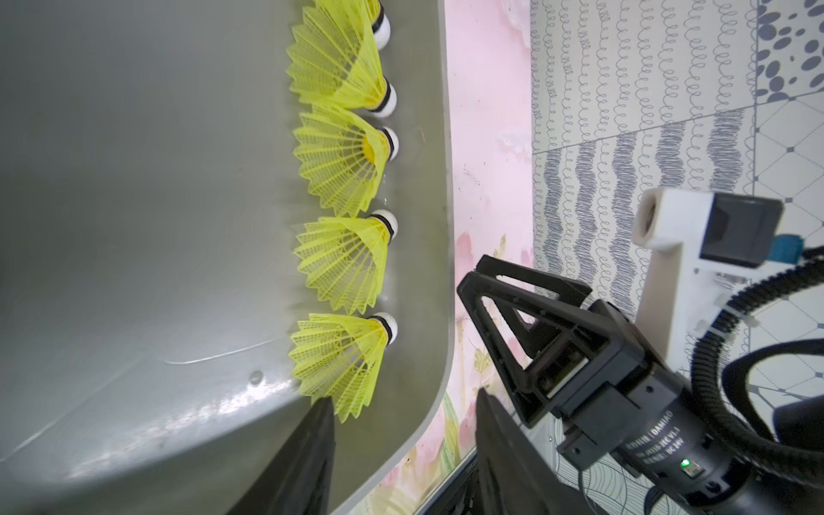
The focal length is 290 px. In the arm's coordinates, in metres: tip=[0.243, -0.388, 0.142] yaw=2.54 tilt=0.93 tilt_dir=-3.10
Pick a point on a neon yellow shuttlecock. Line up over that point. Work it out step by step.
Neon yellow shuttlecock: at (341, 344)
Where the gripper would land: (260, 342)
Error right in the image ≈ 0.056 m
Error up in the image ≈ -0.011 m
Image right, in the arm's axes = (cos(yaw), sin(yaw)) = (cos(2.54), sin(2.54)) = (-0.824, 0.566)
Image up, in the arm's axes = (-sin(yaw), cos(yaw)) = (-0.566, -0.824)
Move = error right * image right + error up * image up = 0.056 * (-0.824, 0.566) + (-0.011) * (-0.566, -0.824) = (-0.040, 0.041) m
New position = tip + move = (0.243, -0.388) + (-0.040, 0.041) = (0.203, -0.347) m
Length of the move = sqrt((-0.040)^2 + 0.041^2) = 0.057 m
Already lined up (within 0.02 m)? 0.057 >= 0.02, so no
